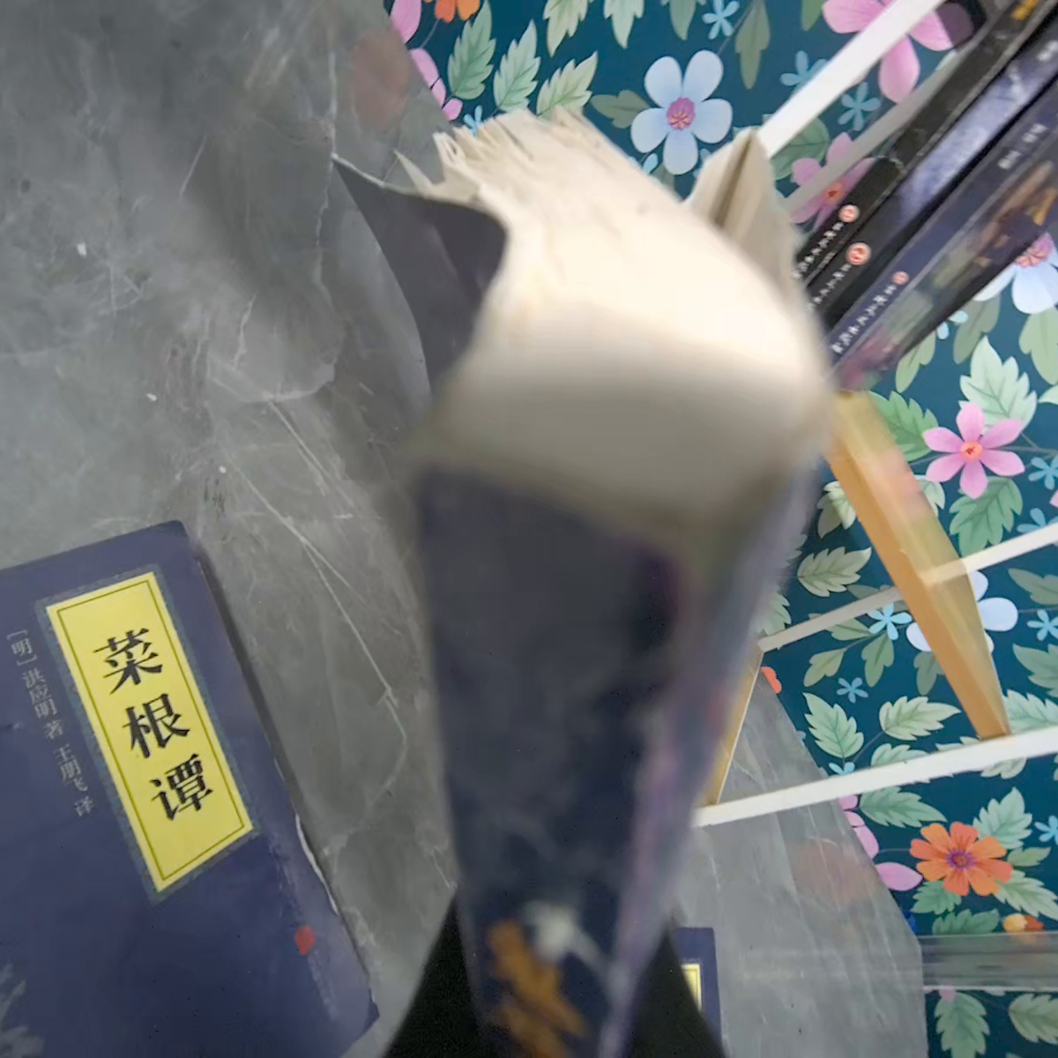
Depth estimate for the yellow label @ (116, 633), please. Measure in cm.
The distance between the lens and the yellow label @ (116, 633) is 19.9 cm.
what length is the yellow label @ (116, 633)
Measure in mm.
Based on the photo, the length of the yellow label @ (116, 633) is estimated at 92 mm.
